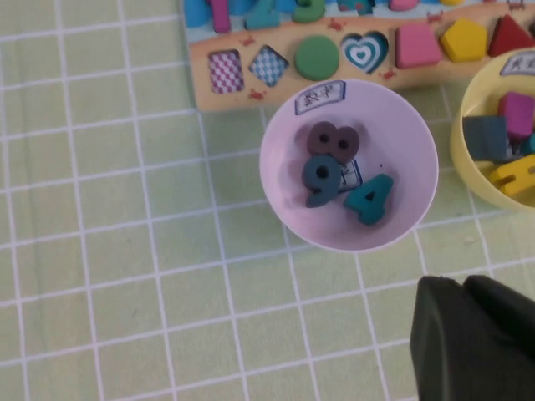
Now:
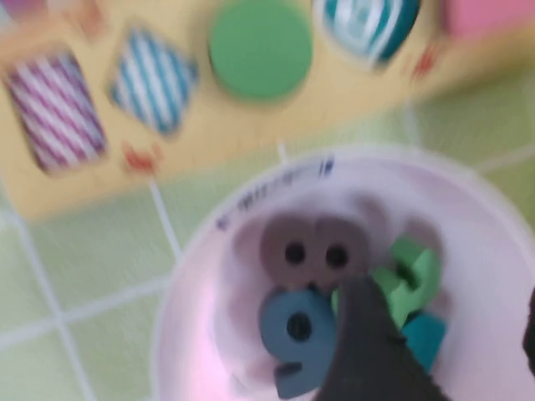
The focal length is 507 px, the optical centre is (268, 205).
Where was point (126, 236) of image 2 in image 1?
[245, 124]
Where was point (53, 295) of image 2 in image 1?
[204, 147]
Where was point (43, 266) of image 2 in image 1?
[203, 132]
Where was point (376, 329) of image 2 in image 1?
on the gripper
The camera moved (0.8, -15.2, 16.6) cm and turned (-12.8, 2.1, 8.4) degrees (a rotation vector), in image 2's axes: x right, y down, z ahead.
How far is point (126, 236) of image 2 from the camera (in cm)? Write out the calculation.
Same point in image 1: (245, 124)
Lens distortion: small
With the camera's turn undone = (245, 124) rotated by (12.8, -2.1, -8.4) degrees = (203, 7)
Parallax in y = 7 - 236 = -229 px
Pixels from centre = 7 - 205 = -198 px
Depth = (focal length * move down - pixels from centre * move ahead) / parallax = (507 * (-15.2) - (-198) * 16.6) / (-229) = (-7706.4 - (-3286.8)) / (-229) = -4419.6 / (-229) = 19.3 cm
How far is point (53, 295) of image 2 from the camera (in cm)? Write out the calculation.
Same point in image 1: (204, 147)
Lens distortion: small
With the camera's turn undone = (204, 147) rotated by (12.8, -2.1, -8.4) degrees = (164, 39)
Parallax in y = 39 - 295 = -256 px
Pixels from centre = 39 - 205 = -166 px
Depth = (focal length * move down - pixels from centre * move ahead) / parallax = (507 * (-15.2) - (-166) * 16.6) / (-256) = (-7706.4 - (-2755.6)) / (-256) = -4950.8 / (-256) = 19.3 cm
